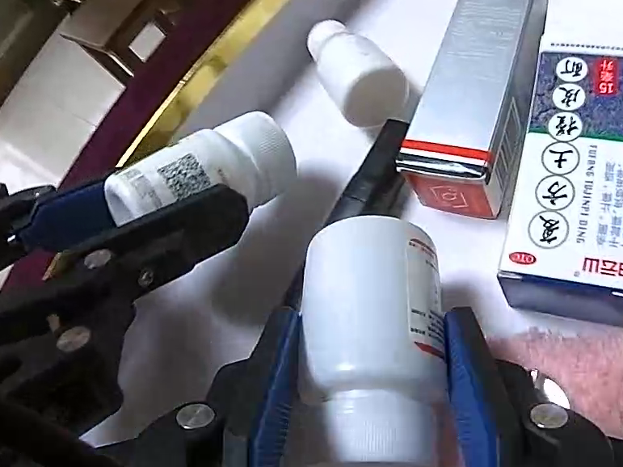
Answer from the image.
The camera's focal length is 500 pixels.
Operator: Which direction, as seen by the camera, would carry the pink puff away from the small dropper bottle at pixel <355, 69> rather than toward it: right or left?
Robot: right
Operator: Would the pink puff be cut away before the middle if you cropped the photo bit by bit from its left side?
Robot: no
